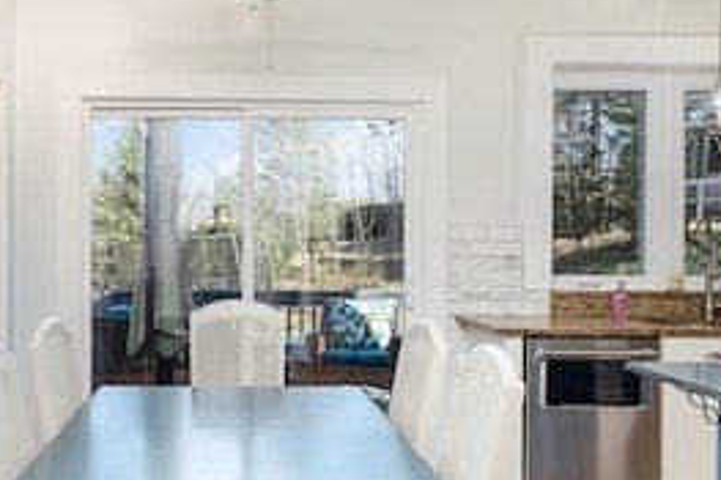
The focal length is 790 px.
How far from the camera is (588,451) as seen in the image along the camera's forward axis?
374 centimetres

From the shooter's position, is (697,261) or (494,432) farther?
(697,261)

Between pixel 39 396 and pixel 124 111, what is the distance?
2.08 metres

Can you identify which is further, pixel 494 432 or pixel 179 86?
pixel 179 86

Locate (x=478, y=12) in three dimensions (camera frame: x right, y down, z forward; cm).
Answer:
(55, -114, 413)

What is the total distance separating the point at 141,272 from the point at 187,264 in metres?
0.24

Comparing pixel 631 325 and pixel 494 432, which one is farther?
pixel 631 325

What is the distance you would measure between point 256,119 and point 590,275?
6.20 ft

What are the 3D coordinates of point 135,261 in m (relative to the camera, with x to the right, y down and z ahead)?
(-1.17, 0.11, 3.92)

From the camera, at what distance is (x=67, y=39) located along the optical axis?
379cm

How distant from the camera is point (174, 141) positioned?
3.94 meters

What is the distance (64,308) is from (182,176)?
2.92ft

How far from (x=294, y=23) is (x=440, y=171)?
1038 millimetres

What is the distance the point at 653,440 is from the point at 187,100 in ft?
8.82

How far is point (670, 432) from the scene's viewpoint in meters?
3.77

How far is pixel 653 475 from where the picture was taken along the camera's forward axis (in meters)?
3.77

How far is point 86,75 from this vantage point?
3.78m

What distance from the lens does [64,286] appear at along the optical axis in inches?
148

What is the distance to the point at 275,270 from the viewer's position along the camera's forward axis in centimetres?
400

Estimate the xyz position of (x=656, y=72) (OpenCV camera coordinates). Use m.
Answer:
(1.45, -0.84, 4.32)

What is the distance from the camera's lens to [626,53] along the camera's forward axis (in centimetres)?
421
